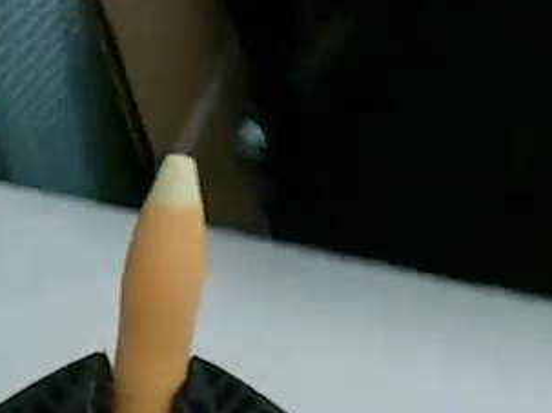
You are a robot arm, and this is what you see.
The point at (2, 50) closer than the pencil @ (152, 333)? True or false?
Answer:
False.
Work out how far the point at (70, 342) is from the camera's viewpoint. A rough figure will do. Answer in a sentence.
Answer:
The point at (70, 342) appears at a camera distance of 47 cm.
What distance is there between the pencil @ (152, 333) and the point at (525, 408)? A rough figure will do. Answer in a sentence.
Answer:
The 3D distance between the pencil @ (152, 333) and the point at (525, 408) comes to 35 cm.
What's the depth of the point at (212, 379) in this frame? A rough figure will do. Answer in a sentence.
Answer:
Judging by eye, the point at (212, 379) is 13 cm from the camera.
How far is the point at (70, 226) from where the picture was taken? A rough figure will do. Answer in a sentence.
Answer:
From where the picture was taken, the point at (70, 226) is about 54 cm away.
Given 200 cm, is the point at (132, 86) nearer the camera than that? True or false?
Answer:
True.
dist the point at (70, 226) to the point at (2, 50)? A rough figure will do. Answer in a sentence.
Answer:
The distance from the point at (70, 226) to the point at (2, 50) is 62 cm.
Depth reading at the point at (525, 408)? A rough figure will do. Answer in a sentence.
Answer:
The photo places the point at (525, 408) at a depth of 44 cm.
